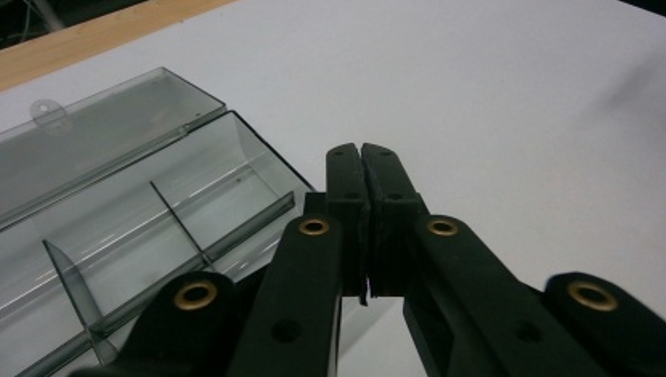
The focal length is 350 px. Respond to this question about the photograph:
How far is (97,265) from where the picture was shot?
198 mm

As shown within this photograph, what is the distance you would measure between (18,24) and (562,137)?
2.050 m

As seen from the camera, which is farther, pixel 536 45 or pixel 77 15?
pixel 77 15

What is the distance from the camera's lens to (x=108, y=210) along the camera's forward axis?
0.708ft

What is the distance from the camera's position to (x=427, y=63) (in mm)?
325

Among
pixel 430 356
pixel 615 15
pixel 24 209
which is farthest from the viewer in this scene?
pixel 615 15

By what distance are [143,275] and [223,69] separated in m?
0.193

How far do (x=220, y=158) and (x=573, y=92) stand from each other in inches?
12.09

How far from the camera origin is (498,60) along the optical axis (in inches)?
13.07

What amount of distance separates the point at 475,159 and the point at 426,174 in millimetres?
42

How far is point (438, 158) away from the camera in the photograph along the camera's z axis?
0.257 meters

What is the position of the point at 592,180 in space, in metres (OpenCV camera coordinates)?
(0.187, -0.006, 0.249)

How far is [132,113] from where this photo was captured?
0.271m

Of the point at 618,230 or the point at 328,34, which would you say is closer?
the point at 618,230

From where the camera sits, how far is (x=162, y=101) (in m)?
0.280

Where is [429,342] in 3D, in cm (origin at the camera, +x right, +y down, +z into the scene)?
(2.0, 3.3, 7.4)

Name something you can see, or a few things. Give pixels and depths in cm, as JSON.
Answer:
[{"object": "box", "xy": [154, 214], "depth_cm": 21.9}]

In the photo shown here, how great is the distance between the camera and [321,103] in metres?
0.287
